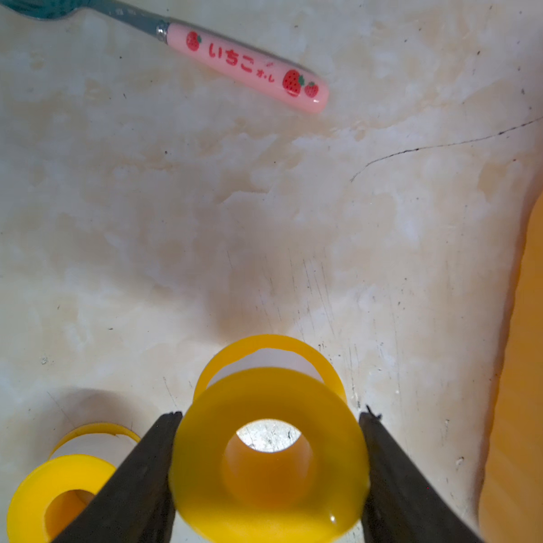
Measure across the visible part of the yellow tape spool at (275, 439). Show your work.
Real size: about 4.9 cm
Edge pixels: (175, 439), (363, 439)
Size in the image = 363 - 175 = 188 px
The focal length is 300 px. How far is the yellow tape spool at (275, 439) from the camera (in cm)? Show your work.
Distance from the camera = focal length * real size / size in the image = 300 * 4.9 / 188 = 7.8 cm
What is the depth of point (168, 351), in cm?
15.4
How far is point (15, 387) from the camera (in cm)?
15.0
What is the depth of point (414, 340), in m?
0.16
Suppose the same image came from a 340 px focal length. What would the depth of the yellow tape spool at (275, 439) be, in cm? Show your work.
Distance from the camera = focal length * real size / size in the image = 340 * 4.9 / 188 = 8.9 cm
